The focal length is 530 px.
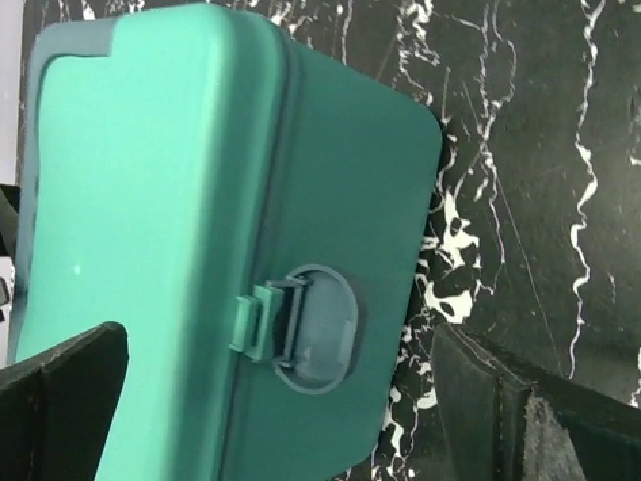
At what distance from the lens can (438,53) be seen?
11.37 inches

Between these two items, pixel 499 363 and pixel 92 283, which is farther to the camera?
pixel 92 283

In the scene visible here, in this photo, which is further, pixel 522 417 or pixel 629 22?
pixel 629 22

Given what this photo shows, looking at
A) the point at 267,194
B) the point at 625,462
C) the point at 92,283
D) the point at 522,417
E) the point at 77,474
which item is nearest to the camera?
the point at 625,462

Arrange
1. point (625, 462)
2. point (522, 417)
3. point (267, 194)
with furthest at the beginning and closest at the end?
point (267, 194)
point (522, 417)
point (625, 462)

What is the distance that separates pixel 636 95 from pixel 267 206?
6.42 inches

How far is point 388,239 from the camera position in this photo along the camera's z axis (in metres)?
0.26

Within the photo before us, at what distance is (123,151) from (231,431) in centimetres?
11.3

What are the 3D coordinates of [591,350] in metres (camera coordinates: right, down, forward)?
(0.119, 0.048, 0.233)

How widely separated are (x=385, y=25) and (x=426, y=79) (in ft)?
0.15

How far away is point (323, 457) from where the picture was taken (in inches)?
10.00

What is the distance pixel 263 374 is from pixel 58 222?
0.378ft

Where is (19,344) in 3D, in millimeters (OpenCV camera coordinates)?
(-152, 53, 261)

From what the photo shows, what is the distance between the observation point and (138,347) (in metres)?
0.19

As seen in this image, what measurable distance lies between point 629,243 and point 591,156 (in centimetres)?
4.1

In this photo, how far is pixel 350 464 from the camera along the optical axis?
0.28 meters

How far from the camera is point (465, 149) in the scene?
0.28m

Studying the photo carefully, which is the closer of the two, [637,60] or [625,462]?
[625,462]

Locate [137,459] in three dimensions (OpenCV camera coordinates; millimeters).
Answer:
(-67, 80, 188)

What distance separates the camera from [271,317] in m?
0.19

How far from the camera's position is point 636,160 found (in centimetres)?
22.7

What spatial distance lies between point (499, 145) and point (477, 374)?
0.592 ft

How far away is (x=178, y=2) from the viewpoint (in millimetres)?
445
